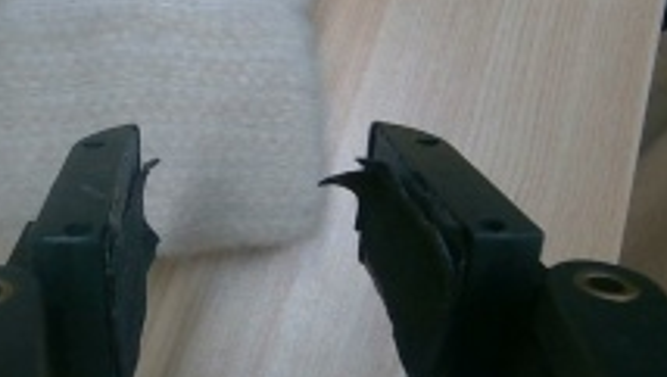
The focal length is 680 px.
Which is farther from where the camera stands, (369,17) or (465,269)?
(369,17)

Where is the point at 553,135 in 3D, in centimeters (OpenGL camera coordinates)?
(5.8, 1.4, -19.6)

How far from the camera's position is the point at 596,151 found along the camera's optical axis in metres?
0.20

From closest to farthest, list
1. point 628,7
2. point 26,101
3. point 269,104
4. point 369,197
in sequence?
point 369,197 < point 26,101 < point 269,104 < point 628,7

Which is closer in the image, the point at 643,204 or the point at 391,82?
the point at 391,82

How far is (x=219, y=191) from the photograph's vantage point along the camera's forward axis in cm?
15.6

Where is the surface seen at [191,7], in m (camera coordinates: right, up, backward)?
(-0.035, 0.044, -0.163)

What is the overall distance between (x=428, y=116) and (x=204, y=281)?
2.89 inches

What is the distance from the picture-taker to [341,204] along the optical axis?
167mm

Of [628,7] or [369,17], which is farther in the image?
[628,7]

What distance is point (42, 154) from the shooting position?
0.14 meters

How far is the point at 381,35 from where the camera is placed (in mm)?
182

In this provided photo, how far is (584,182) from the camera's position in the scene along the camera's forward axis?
19.6cm

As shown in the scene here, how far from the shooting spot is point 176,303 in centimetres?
14.7

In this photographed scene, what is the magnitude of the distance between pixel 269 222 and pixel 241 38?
1.81 inches

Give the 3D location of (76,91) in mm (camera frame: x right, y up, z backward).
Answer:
(-59, 22, -148)

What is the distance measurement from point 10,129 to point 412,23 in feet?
0.35

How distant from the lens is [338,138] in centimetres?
17.1

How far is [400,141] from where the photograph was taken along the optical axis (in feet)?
0.35

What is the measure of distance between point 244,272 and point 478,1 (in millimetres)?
102

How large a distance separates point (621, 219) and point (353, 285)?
0.08m

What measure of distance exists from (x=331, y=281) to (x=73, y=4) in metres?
0.09

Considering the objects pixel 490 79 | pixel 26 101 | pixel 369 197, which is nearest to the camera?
pixel 369 197
